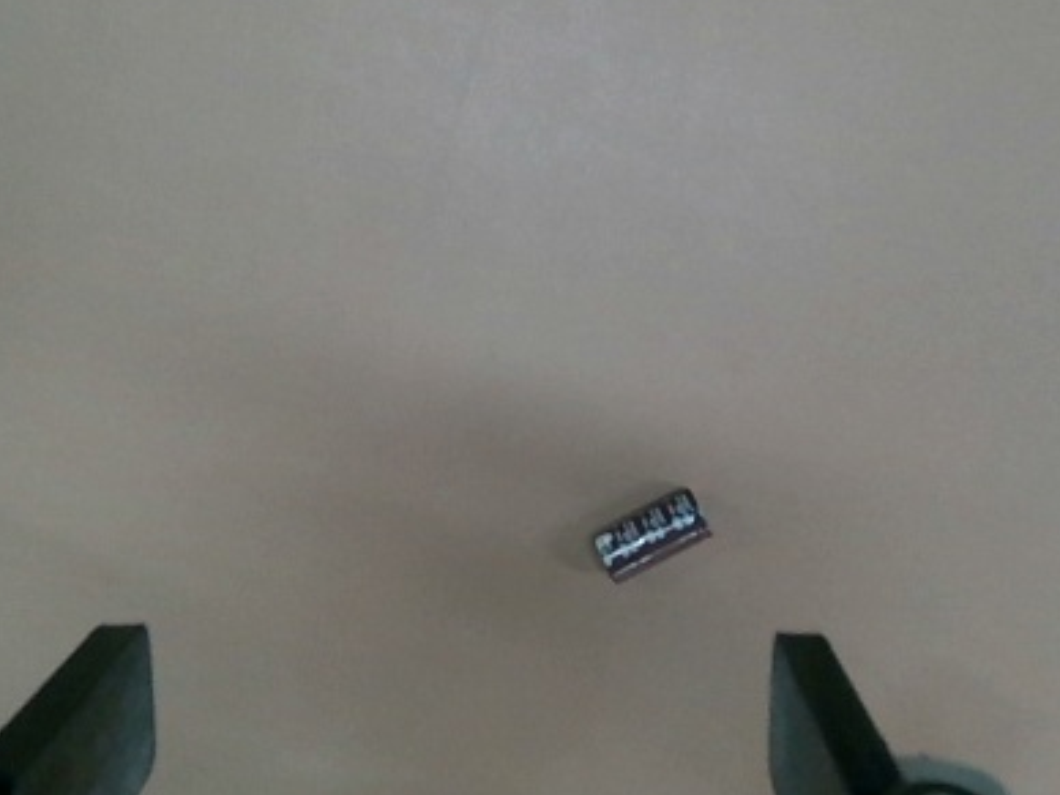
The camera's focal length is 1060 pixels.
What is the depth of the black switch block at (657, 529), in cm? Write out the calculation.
Real size ≈ 6.2 cm
Edges: (598, 560), (698, 509)
Size in pixels = √((698 − 598)² + (560 − 509)²) = 112 px
Depth = focal length × real size ÷ size in pixels = 1060 × 6.2 ÷ 112 = 58.7 cm
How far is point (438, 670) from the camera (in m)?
0.614
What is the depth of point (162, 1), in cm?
59.1
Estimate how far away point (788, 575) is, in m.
0.609
